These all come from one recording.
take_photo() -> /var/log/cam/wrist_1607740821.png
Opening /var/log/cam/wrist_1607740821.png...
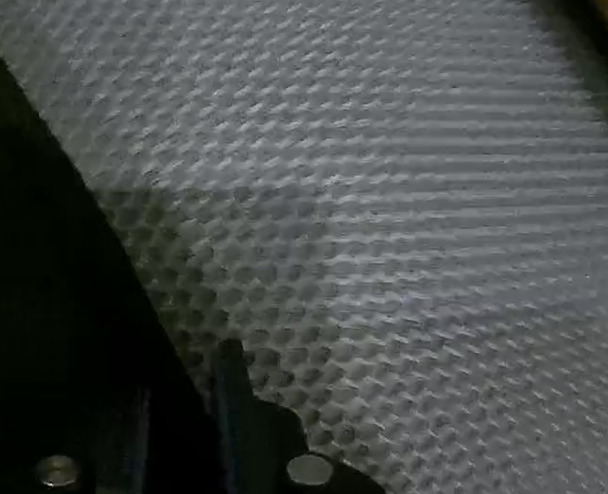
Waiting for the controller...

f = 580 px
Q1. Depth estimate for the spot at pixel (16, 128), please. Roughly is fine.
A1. 12 cm

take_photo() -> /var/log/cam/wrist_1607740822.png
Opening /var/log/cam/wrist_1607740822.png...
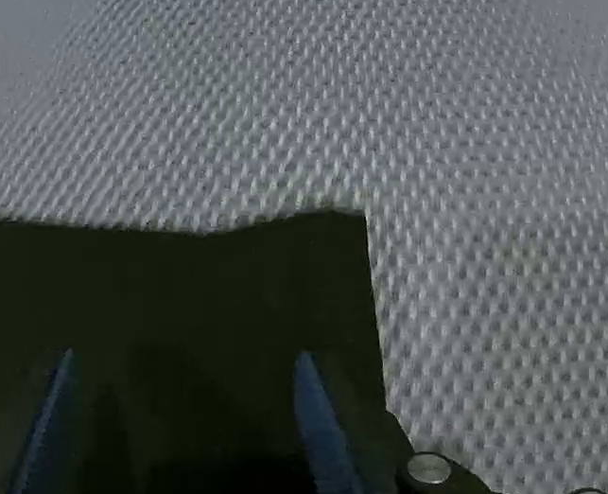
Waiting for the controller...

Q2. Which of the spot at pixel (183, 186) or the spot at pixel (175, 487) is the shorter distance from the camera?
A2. the spot at pixel (175, 487)

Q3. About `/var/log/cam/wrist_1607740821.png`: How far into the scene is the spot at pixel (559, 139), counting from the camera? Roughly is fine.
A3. 16 cm

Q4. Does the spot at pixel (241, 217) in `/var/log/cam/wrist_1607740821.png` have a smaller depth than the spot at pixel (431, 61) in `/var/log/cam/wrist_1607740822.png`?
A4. yes

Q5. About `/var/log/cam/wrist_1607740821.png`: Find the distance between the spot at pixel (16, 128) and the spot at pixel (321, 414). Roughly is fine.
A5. 10 cm

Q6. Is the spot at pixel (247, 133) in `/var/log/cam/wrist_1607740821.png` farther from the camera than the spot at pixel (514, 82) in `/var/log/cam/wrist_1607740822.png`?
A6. no

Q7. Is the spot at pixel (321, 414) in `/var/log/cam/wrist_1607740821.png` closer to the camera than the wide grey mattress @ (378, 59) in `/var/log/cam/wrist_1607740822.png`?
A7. yes

